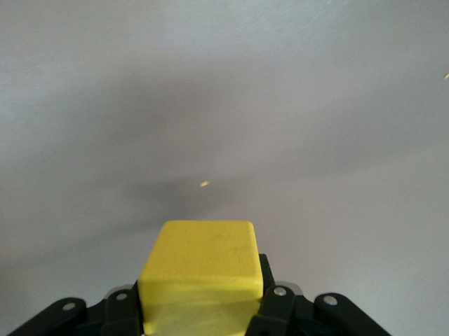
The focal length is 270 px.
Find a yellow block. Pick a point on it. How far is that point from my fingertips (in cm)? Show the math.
Where the fingertips would meet: at (208, 267), depth ≈ 16.4 cm
Yellow block: at (200, 283), depth ≈ 10.4 cm
Ahead = object depth - fingertip depth = 10.4 - 16.4 = -6.0 cm
Right of the fingertips ≈ 0.1 cm
Down from the fingertips ≈ -1.6 cm
Total distance = √(ahead² + right² + down²) = √((-6.0)² + 0.1² + (-1.6)²) = 6.2 cm
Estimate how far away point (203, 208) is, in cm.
28.7
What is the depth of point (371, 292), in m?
0.35
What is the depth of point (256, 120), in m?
0.25
